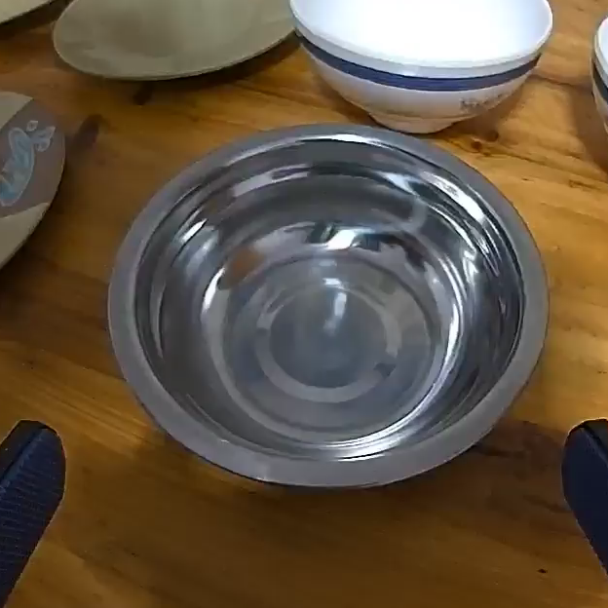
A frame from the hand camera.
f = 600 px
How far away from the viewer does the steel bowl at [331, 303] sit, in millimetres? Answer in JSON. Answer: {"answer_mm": 206}
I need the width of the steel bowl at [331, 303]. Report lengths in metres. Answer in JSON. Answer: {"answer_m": 0.126}
